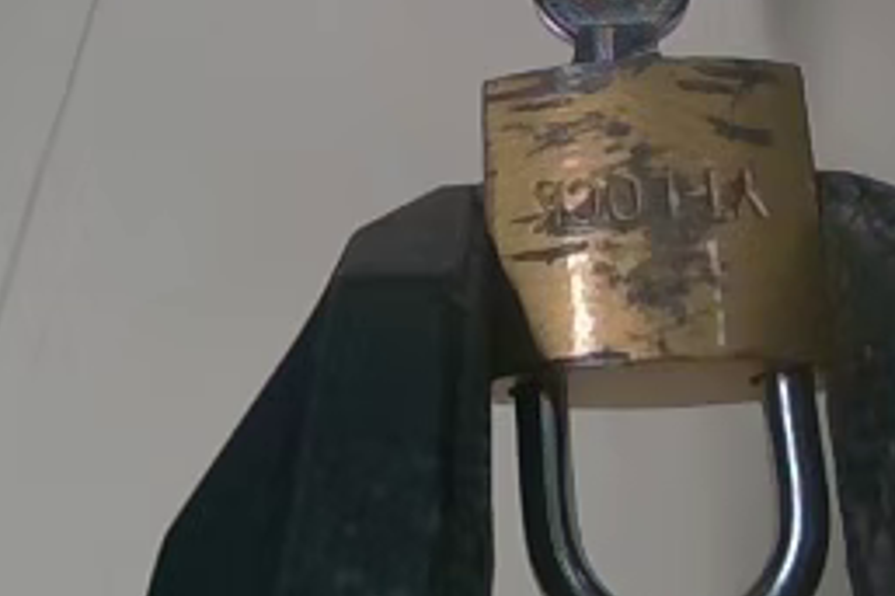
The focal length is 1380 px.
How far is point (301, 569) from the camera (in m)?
0.06
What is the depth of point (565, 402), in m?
0.09
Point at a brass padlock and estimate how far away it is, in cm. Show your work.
Position in the image: (652, 182)
Opposite edges: (521, 307), (823, 277)
Span in the image = sqrt((823 - 521)^2 + (307 - 277)^2) = 303 px
Physical span ≈ 2.0 cm
Distance = focal length * physical span / span in the image = 1380 * 2.0 / 303 = 9.1 cm
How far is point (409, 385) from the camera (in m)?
0.07
